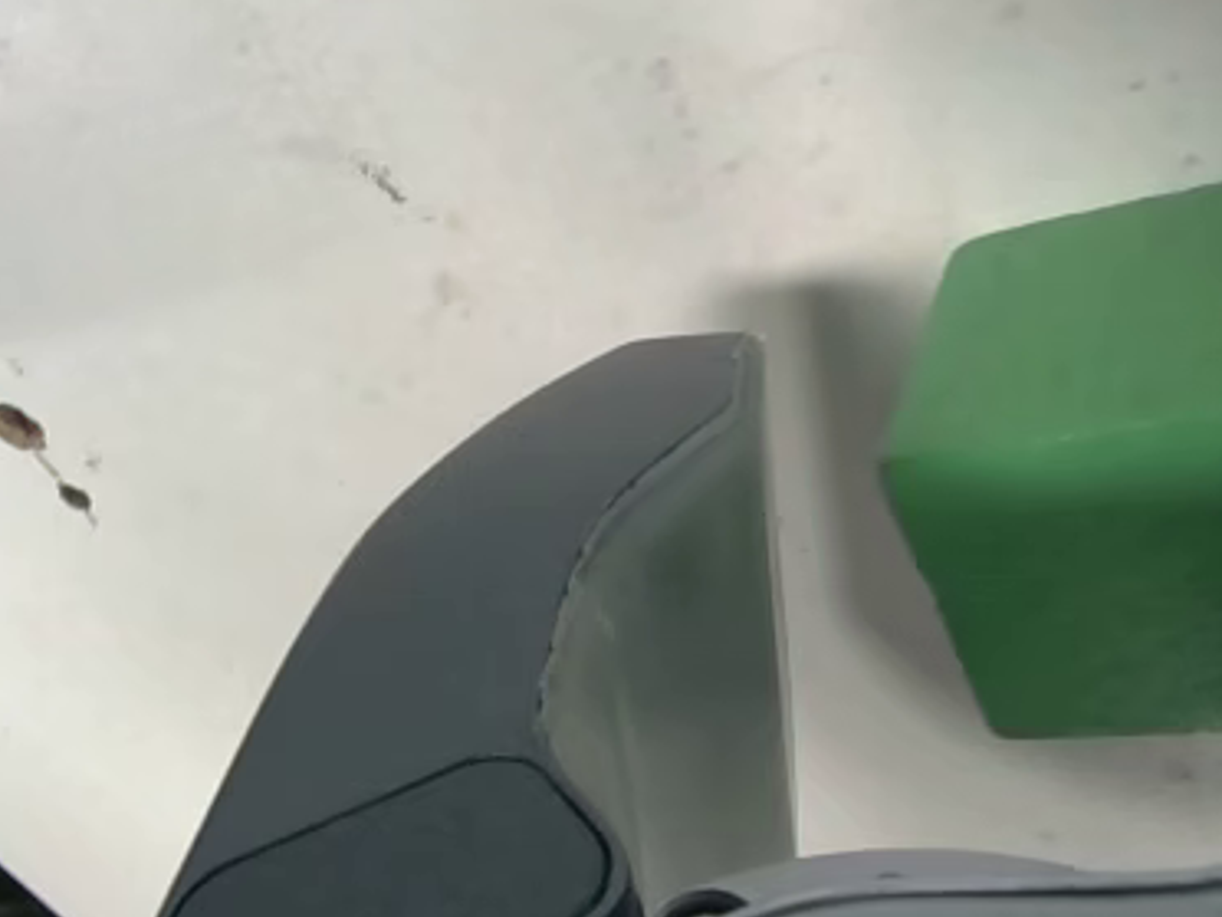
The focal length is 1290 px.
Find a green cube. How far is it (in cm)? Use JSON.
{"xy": [1121, 461], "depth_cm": 10.7}
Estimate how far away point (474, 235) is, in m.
0.165
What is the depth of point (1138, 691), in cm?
12.3
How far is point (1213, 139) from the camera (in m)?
0.129
